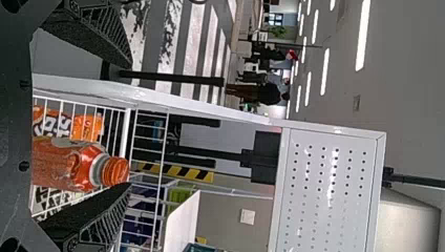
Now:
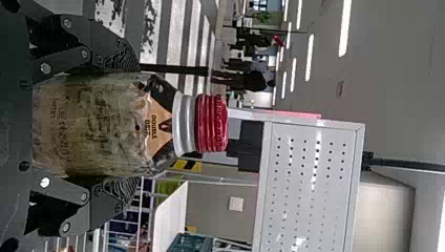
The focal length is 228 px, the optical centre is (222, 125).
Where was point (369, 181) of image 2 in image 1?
[389, 199]
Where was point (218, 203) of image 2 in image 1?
[230, 215]
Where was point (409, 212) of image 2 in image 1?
[435, 236]
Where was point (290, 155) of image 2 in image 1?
[308, 162]
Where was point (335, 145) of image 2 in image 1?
[354, 153]
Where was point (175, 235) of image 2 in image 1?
[185, 245]
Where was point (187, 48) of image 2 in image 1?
[203, 60]
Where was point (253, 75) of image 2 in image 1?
[267, 87]
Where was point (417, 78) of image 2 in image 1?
[440, 93]
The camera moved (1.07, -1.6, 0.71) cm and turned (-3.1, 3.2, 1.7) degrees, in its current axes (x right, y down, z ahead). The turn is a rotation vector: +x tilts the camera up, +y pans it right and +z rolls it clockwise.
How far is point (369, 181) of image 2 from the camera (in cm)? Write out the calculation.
Match in image 1: (389, 199)
Lens distortion: small
With the camera's turn undone = (389, 199) rotated by (3.1, -3.2, -1.7) degrees = (370, 179)
Disparity in y = 179 - 181 = -2 px, too small to triangulate
Depth by eye ≈ 204.3 cm
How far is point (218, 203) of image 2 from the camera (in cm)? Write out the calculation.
Match in image 1: (230, 215)
Lens distortion: small
With the camera's turn undone = (230, 215) rotated by (3.1, -3.2, -1.7) degrees = (220, 201)
Disparity in x = 220 - 218 = 2 px, too small to triangulate
Depth by eye ≈ 213.4 cm
